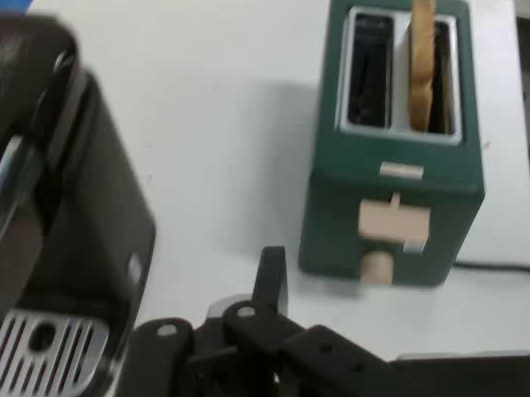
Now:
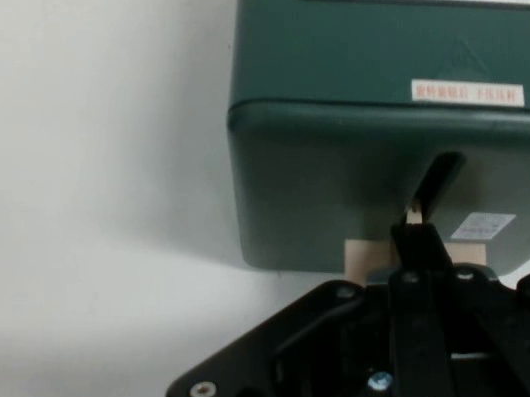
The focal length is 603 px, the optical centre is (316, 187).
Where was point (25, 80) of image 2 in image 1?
[183, 169]
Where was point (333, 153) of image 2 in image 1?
[350, 191]
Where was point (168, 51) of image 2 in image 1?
[260, 158]
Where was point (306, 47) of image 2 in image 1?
[341, 150]
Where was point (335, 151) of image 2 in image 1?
[351, 190]
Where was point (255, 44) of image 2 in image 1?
[322, 148]
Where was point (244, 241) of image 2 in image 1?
[303, 248]
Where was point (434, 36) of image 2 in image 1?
[391, 148]
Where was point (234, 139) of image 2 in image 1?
[311, 183]
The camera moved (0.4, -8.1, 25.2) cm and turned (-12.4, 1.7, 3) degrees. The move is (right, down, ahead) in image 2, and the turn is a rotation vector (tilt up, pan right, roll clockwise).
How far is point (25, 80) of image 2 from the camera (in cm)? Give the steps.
Match in image 1: (183, 169)
Lens distortion: small
With the camera's turn undone = (183, 169) rotated by (12.4, -1.7, -3) degrees = (156, 43)
Disparity in x = 156 - 25 = 131 px
Pixels from centre = 156 - 316 = -160 px
Depth = (focal length × move right - pixels from centre × move ahead) / disparity = (603 × 0.4 - (-160) × 25.2) / 131 = (241.2 - (-4032)) / 131 = 4273.2 / 131 = 32.6 cm
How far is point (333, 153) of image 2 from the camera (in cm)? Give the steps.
Match in image 1: (350, 191)
Lens distortion: small
With the camera's turn undone = (350, 191) rotated by (12.4, -1.7, -3) degrees = (329, 57)
Disparity in y = 57 - 153 = -96 px
Pixels from centre = 57 - 187 = -130 px
Depth = (focal length × move down - pixels from centre × move ahead) / disparity = (603 × (-8.1) - (-130) × 25.2) / (-96) = (-4884.3 - (-3276)) / (-96) = -1608.3 / (-96) = 16.8 cm
